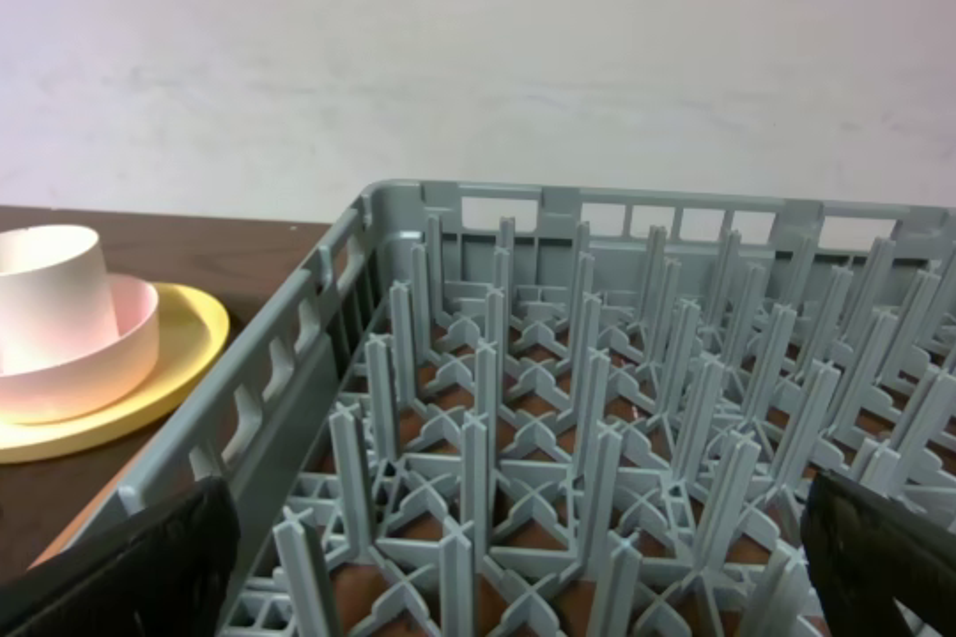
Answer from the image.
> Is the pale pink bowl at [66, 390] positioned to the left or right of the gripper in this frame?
left
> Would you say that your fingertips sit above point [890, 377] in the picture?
no
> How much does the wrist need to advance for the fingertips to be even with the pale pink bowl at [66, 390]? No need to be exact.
about 20 centimeters
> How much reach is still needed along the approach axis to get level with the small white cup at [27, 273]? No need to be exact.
about 22 centimeters
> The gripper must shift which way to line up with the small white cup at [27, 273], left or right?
left
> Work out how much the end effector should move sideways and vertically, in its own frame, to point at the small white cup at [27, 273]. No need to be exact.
27 centimeters left, then 4 centimeters down
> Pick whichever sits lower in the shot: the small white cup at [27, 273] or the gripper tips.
the gripper tips
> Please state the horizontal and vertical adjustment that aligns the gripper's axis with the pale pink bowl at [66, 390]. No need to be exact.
25 centimeters left, then 10 centimeters down
